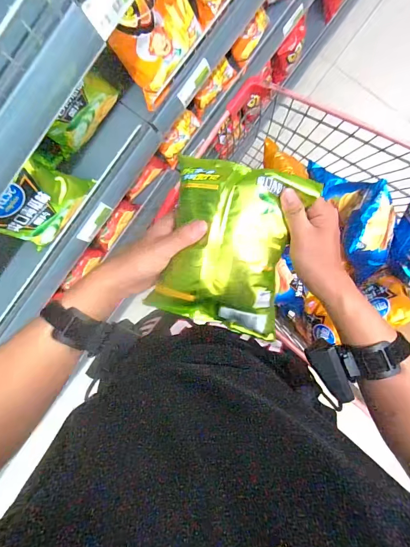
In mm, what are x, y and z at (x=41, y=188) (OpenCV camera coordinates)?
(-237, -123, 482)

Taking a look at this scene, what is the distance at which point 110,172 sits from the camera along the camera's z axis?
1.953ft

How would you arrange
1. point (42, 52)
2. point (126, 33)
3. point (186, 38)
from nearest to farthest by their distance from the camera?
point (42, 52), point (126, 33), point (186, 38)

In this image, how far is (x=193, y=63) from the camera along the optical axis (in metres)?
0.578

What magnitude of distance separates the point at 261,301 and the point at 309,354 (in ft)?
0.302

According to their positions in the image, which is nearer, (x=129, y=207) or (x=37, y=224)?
(x=37, y=224)

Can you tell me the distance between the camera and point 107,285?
14.37 inches

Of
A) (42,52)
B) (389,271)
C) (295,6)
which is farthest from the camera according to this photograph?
(295,6)

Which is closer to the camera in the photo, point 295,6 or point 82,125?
point 82,125

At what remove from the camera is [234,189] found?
1.135 feet

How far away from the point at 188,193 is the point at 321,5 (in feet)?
3.674

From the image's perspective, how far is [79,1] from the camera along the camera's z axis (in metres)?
0.302

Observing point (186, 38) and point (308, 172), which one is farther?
point (308, 172)

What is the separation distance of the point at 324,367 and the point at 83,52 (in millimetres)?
418

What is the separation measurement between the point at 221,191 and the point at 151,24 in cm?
31.6

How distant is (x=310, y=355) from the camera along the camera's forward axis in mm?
387

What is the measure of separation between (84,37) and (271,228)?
0.857ft

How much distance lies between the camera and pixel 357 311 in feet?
1.181

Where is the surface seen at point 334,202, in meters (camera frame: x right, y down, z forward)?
(0.298, -0.163, 0.765)

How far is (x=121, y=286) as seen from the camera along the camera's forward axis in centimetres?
37.2

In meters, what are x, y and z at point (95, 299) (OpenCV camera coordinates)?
(-0.118, 0.028, 0.358)

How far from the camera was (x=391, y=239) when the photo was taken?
2.303ft

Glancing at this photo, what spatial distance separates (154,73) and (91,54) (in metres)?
0.222
